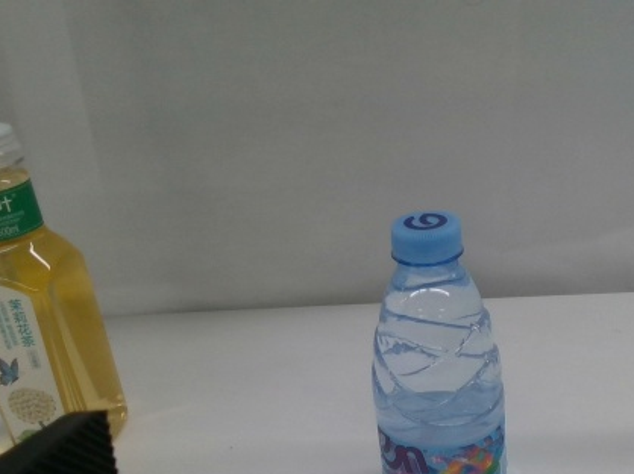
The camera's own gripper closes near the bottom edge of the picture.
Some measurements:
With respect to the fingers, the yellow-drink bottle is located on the left.
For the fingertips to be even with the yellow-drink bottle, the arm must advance 246 millimetres.
